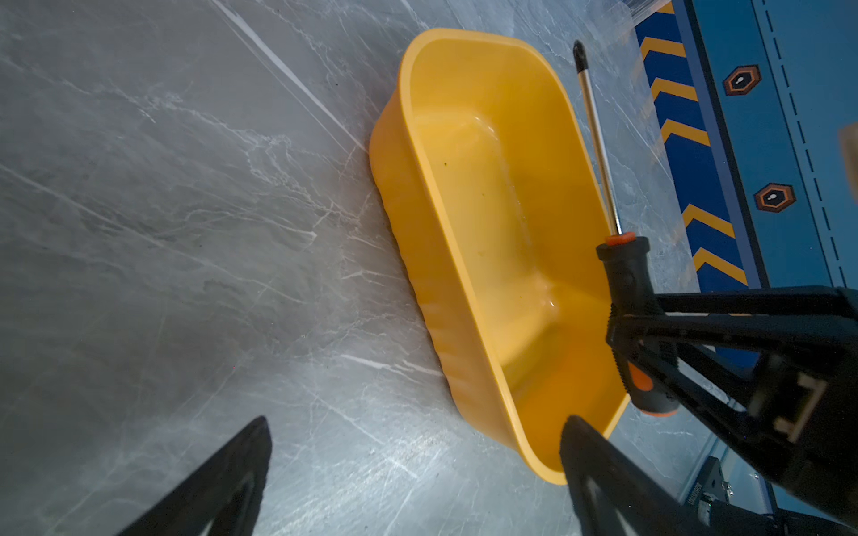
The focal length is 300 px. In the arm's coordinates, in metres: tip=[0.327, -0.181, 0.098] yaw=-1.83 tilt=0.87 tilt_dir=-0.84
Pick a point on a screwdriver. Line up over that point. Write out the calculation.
Screwdriver: pixel (624, 250)
Going straight down, the gripper lands at: (333, 395)
Gap right in the image: about 0.133 m
Gap up in the image: about 0.075 m
Image right, in the arm's axes = (cos(yaw), sin(yaw)) = (cos(-1.83), sin(-1.83)) = (-0.256, -0.967)
Image up, in the arm's axes = (-sin(yaw), cos(yaw)) = (0.967, -0.256)
Move = gap right * image right + gap up * image up = 0.133 * (-0.256, -0.967) + 0.075 * (0.967, -0.256) = (0.038, -0.148) m
New position = tip + move = (0.327, -0.181) + (0.038, -0.148) = (0.365, -0.329) m
Distance to move = sqrt(0.038^2 + (-0.148)^2) = 0.153 m
Lined up before the move (within 0.02 m)? 0.153 >= 0.02, so no
